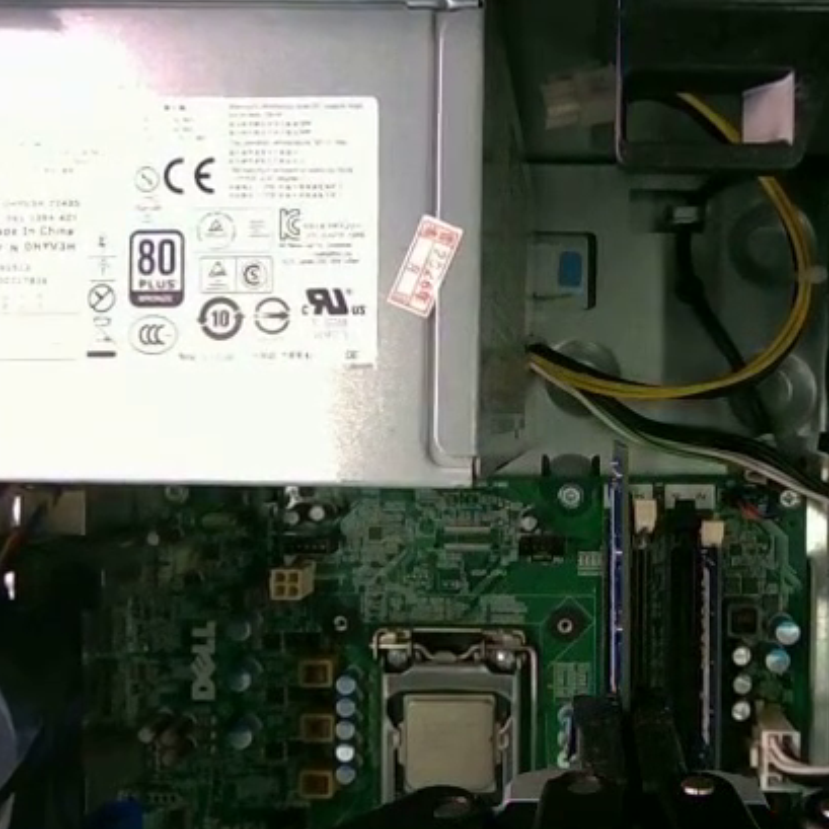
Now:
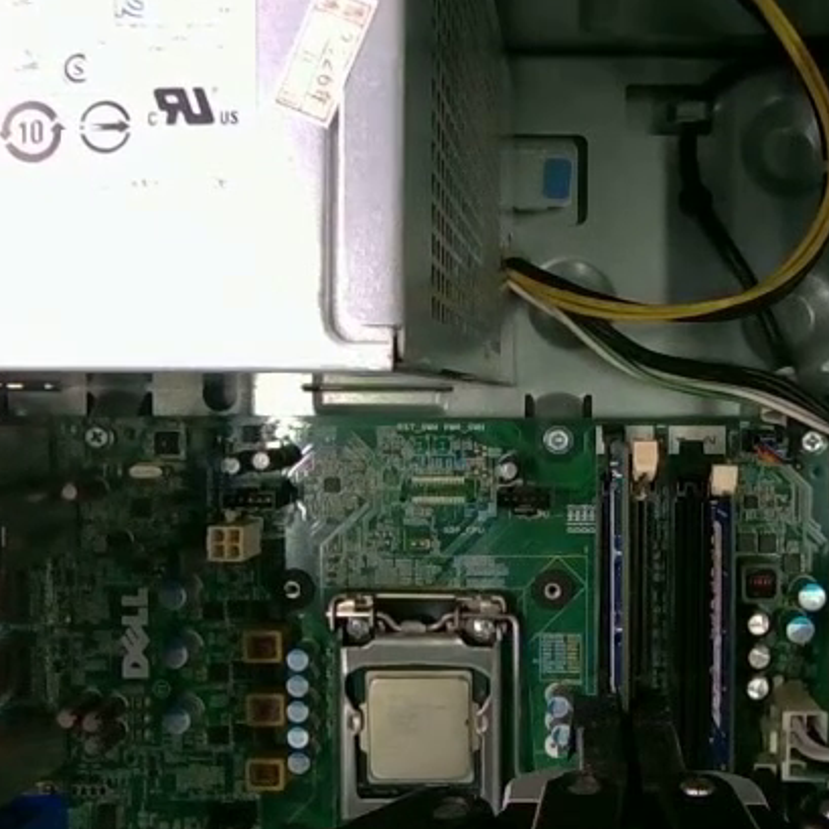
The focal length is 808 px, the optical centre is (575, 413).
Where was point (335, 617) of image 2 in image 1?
[378, 648]
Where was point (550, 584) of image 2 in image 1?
[563, 620]
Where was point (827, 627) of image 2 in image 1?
[802, 658]
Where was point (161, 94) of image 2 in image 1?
[311, 293]
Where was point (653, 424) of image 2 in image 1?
[652, 482]
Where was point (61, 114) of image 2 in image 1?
[242, 306]
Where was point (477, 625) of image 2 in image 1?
[500, 655]
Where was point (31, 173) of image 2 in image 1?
[219, 347]
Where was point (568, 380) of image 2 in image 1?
[578, 440]
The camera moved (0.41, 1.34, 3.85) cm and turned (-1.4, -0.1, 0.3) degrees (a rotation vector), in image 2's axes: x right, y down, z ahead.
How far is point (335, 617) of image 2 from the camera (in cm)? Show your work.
Same point in image 1: (378, 648)
Lens distortion: small
Without the rotation = (378, 648) rotated by (1.4, 0.1, -0.3) degrees = (382, 628)
Disparity in x = 382 - 335 = 47 px
Pixels from centre = 382 - 575 = -193 px
Depth = (focal length * move right - pixels from centre * move ahead) / disparity = (808 * 0.41 - (-193) * 3.85) / 47 = (331.28 - (-743.05)) / 47 = 1074.33 / 47 = 22.9 cm
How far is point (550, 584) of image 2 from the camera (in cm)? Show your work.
Same point in image 1: (563, 620)
Lens distortion: small
Without the rotation = (563, 620) rotated by (1.4, 0.1, -0.3) degrees = (566, 599)
Disparity in x = 566 - 550 = 16 px
Pixels from centre = 566 - 575 = -9 px
Depth = (focal length * move right - pixels from centre * move ahead) / disparity = (808 * 0.41 - (-9) * 3.85) / 16 = (331.28 - (-34.65)) / 16 = 365.93 / 16 = 22.9 cm
